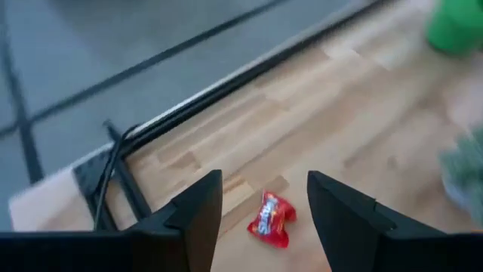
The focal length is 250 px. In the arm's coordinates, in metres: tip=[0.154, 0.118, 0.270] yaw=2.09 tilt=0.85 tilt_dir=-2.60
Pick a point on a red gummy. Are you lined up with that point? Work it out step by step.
Red gummy: at (266, 227)
Going straight down, the gripper lands at: (257, 243)
Error right in the image ~ 0.013 m
Error up in the image ~ 0.019 m
Image right, in the arm's axes = (cos(yaw), sin(yaw)) = (cos(2.09), sin(2.09)) = (-0.496, 0.868)
Image up, in the arm's axes = (-sin(yaw), cos(yaw)) = (-0.868, -0.496)
Move = error right * image right + error up * image up = 0.013 * (-0.496, 0.868) + 0.019 * (-0.868, -0.496) = (-0.023, 0.002) m
Target = tip + move = (0.154, 0.118) + (-0.023, 0.002) = (0.131, 0.120) m
Length of the move = sqrt((-0.023)**2 + 0.002**2) = 0.023 m
Lined up (within 0.02 m)? 0.023 >= 0.02, so no
